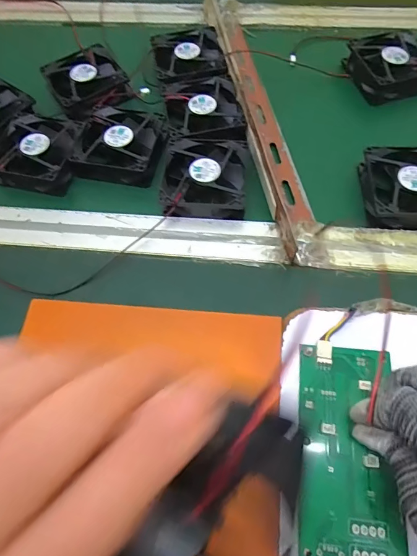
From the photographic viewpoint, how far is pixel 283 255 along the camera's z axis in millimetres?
345

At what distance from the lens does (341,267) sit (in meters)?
0.340

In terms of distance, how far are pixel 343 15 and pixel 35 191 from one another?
17.41 inches

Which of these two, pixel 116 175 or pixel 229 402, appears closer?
pixel 229 402

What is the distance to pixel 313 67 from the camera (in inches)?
18.10

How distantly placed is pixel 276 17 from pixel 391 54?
0.166 m

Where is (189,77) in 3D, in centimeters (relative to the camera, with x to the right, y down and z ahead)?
(-2.1, -22.3, 42.9)

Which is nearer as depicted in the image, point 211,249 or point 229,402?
point 229,402

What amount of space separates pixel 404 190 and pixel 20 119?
0.390m

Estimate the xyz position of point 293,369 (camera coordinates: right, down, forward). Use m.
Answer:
(0.063, 0.067, 0.286)

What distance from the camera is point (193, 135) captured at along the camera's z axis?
1.284 feet

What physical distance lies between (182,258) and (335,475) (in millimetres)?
205

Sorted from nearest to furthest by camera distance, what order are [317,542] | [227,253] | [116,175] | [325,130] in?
[317,542] → [227,253] → [116,175] → [325,130]

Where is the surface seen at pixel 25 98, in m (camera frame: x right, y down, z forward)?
(-0.204, -0.200, 0.432)

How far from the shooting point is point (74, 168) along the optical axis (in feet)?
1.272

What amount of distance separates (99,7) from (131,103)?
0.191 metres

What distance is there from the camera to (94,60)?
1.462 feet

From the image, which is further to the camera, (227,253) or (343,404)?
(227,253)

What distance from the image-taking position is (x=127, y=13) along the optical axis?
1.699 ft

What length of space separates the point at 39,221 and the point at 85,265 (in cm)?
8.2

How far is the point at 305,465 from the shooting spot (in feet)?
0.842

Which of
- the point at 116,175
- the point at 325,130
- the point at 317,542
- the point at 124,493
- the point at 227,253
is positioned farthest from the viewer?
the point at 325,130

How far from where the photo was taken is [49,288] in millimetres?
333
